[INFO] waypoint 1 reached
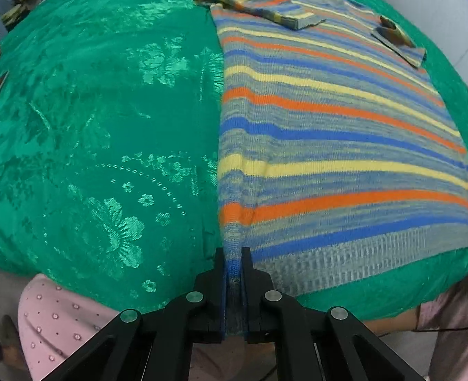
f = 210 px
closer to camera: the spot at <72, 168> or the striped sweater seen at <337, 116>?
The spot at <72, 168>

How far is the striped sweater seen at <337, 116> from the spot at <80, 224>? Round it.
About 19 centimeters

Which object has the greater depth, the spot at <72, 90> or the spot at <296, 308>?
The spot at <72, 90>

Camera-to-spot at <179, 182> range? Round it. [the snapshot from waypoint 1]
About 12 centimeters

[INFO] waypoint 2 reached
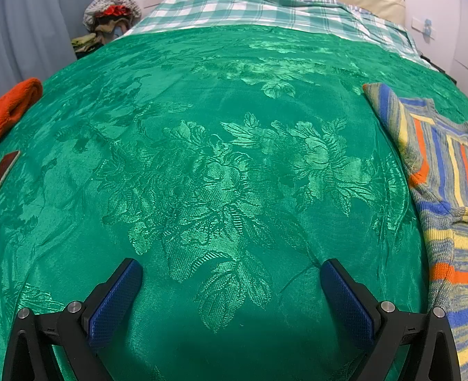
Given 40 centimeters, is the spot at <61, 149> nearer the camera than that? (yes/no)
Yes

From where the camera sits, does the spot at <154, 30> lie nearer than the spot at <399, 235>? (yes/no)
No

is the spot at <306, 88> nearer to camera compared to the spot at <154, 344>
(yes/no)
No

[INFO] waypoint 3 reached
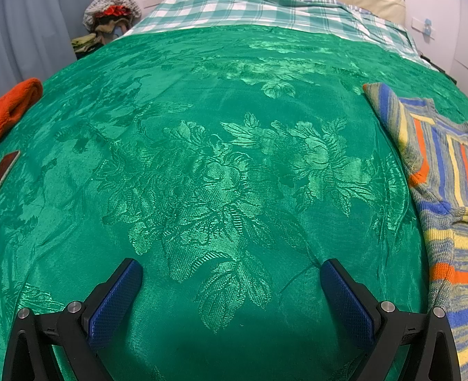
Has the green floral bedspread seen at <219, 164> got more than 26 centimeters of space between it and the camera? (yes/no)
No

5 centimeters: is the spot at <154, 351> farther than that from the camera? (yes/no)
Yes

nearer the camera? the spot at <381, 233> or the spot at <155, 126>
The spot at <381, 233>

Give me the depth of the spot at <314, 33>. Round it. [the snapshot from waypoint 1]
About 19 centimeters

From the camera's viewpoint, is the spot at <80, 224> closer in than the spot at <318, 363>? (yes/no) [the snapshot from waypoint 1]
No

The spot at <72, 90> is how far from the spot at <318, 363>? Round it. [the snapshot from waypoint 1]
About 25 centimeters

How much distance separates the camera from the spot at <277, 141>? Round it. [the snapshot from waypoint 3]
About 14 centimeters

